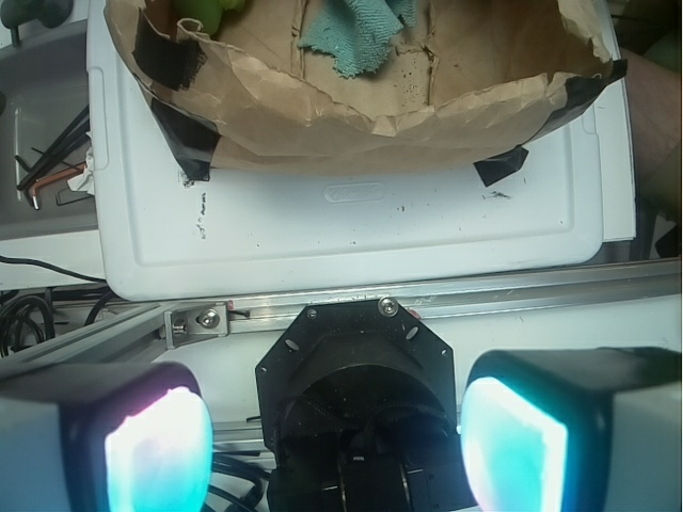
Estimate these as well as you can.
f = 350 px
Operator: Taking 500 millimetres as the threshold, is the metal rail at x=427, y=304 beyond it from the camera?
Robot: No
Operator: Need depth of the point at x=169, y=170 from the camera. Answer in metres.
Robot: Around 0.285 metres
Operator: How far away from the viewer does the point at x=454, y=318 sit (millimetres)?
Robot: Around 286 millimetres
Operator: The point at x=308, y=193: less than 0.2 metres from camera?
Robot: No
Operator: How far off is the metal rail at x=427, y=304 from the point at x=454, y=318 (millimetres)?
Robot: Around 25 millimetres
